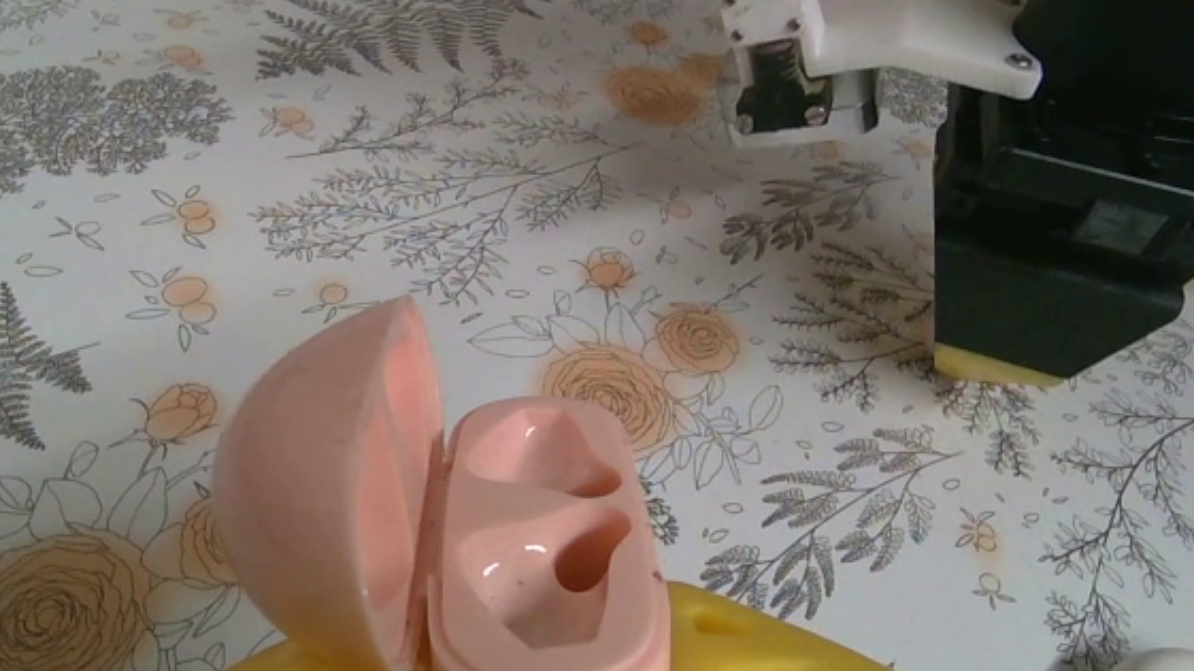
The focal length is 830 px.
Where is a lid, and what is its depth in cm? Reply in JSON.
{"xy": [335, 442], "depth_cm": 6.6}
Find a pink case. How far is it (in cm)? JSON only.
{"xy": [509, 546], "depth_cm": 7.9}
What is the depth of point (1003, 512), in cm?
23.8
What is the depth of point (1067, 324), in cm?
21.4
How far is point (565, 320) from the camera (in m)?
0.262
